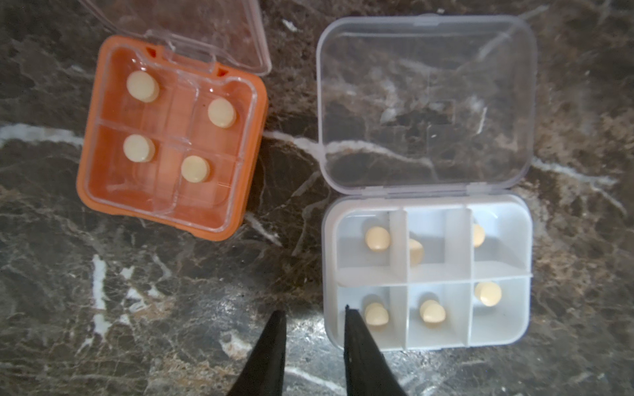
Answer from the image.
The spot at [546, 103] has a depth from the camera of 111 millimetres.
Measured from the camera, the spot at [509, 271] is 100 millimetres away.
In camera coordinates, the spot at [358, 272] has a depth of 107 millimetres.
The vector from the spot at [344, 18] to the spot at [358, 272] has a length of 113 millimetres.
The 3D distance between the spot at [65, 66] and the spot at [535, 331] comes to 266 millimetres.
